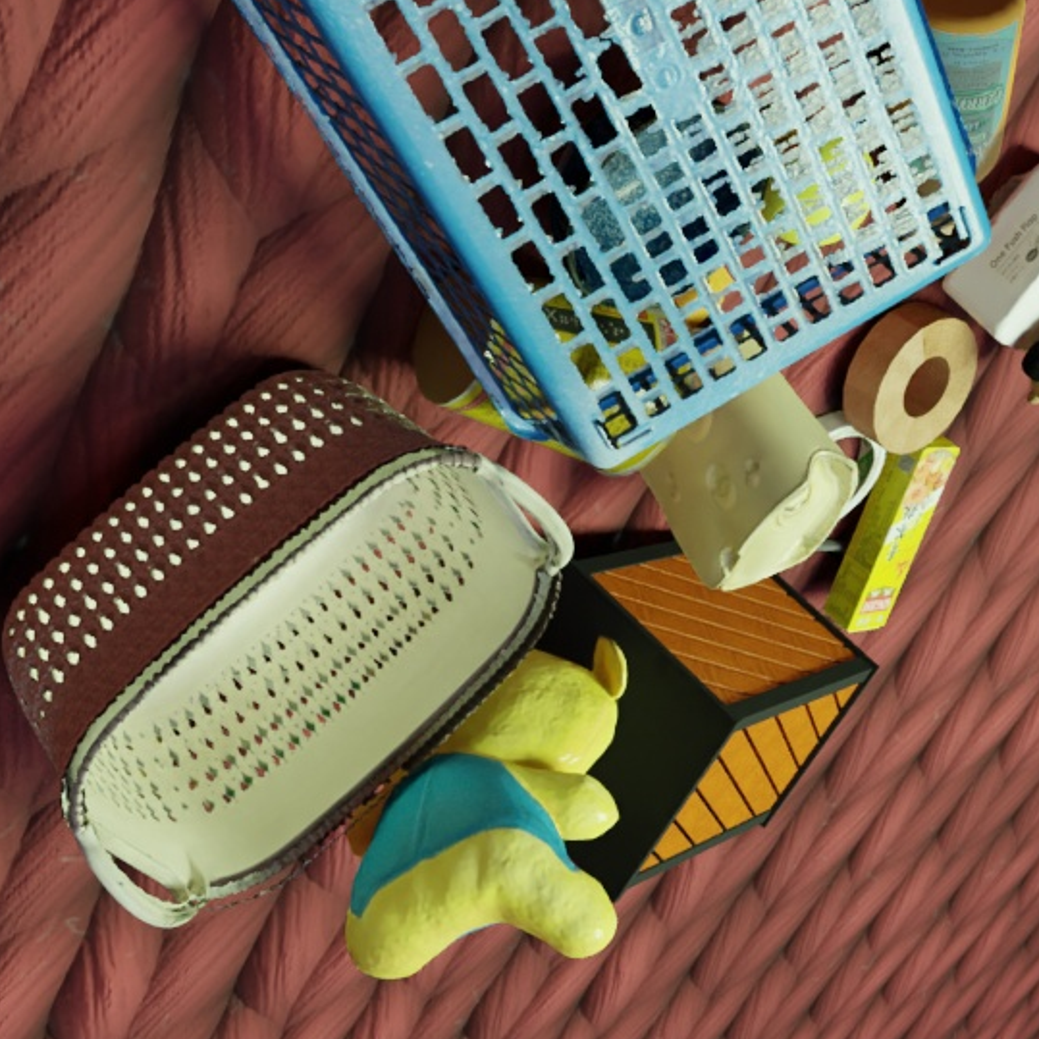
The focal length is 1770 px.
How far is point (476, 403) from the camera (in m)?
0.830
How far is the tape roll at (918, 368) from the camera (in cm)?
111.7
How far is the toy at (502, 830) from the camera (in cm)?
91.3
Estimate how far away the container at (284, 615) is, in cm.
82.9
